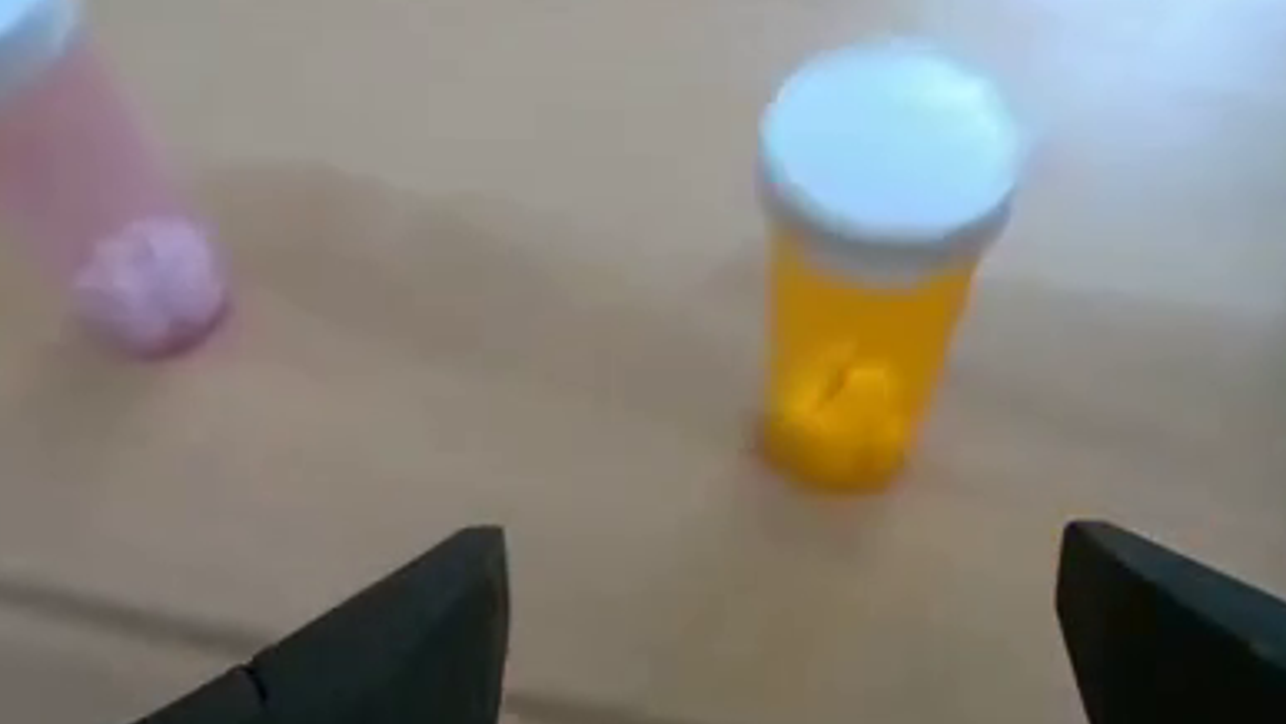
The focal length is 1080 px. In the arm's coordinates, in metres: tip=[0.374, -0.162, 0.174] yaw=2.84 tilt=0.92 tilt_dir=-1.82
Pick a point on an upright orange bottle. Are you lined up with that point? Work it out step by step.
Upright orange bottle: at (875, 260)
Where the gripper would land if lowered straight down: (798, 676)
Gap right in the image ≈ 0.008 m
Gap up in the image ≈ 0.022 m
Image right, in the arm's axes = (cos(yaw), sin(yaw)) = (cos(2.84), sin(2.84)) = (-0.955, 0.297)
Image up, in the arm's axes = (-sin(yaw), cos(yaw)) = (-0.297, -0.955)
Move = gap right · image right + gap up · image up = 0.008 · (-0.955, 0.297) + 0.022 · (-0.297, -0.955) = (-0.014, -0.019) m
Goal = tip + move = (0.374, -0.162) + (-0.014, -0.019) = (0.360, -0.181) m
Distance to move = √((-0.014)² + (-0.019)²) = 0.024 m
Lined up (within 0.02 m)? 0.024 ≥ 0.02, so no
